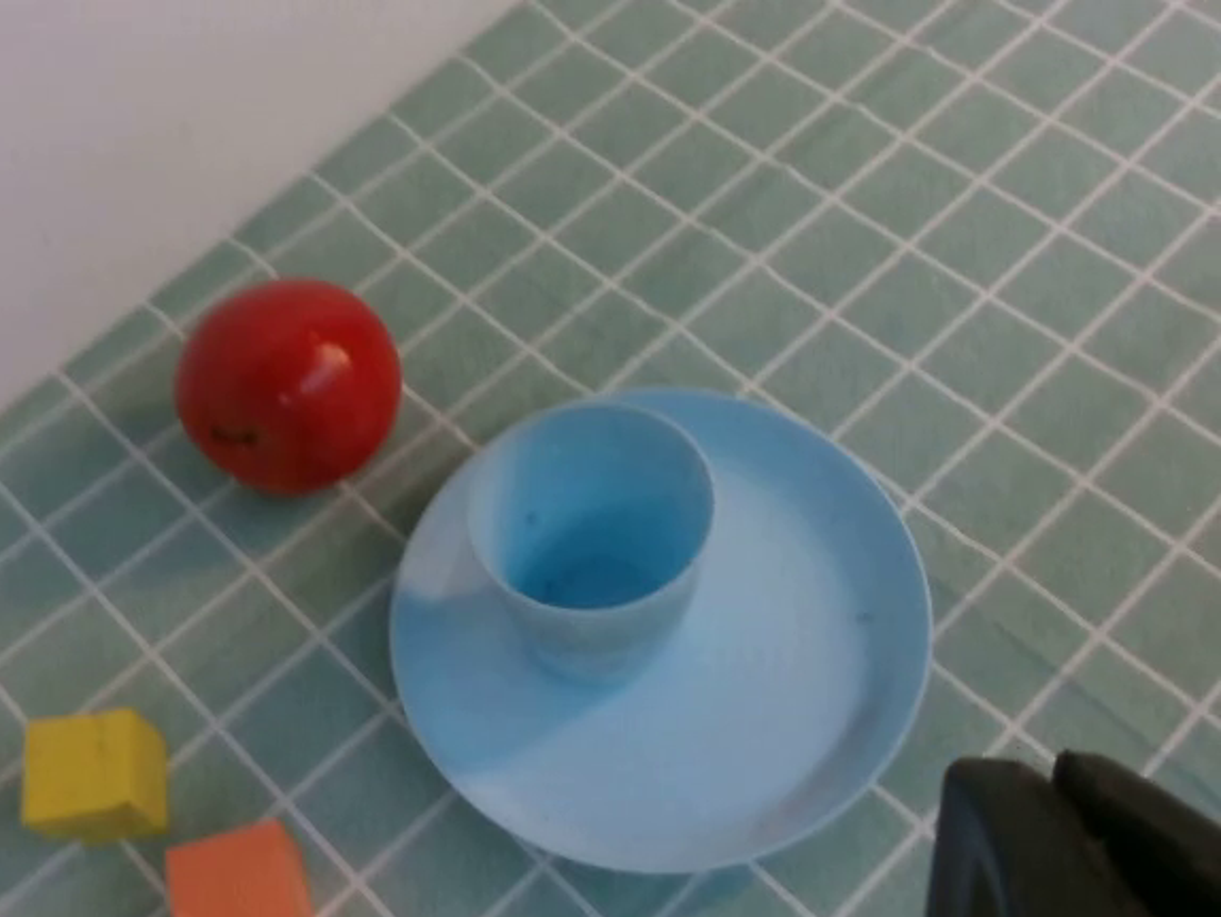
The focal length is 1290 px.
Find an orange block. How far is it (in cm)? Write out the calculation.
Location: (239, 896)
Edge pixels: (170, 916), (307, 882)
Size in pixels = sqrt((307 - 170)^2 + (916 - 882)^2) = 141 px
Actual size: about 4.2 cm
Depth = focal length * actual size / size in pixels = 1290 * 4.2 / 141 = 38.4 cm
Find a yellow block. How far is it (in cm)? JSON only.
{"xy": [96, 773], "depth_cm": 41.8}
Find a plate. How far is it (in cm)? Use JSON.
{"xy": [785, 662], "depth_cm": 45.7}
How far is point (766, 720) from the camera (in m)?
0.447
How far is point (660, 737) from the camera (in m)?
0.447
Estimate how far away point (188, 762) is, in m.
0.456
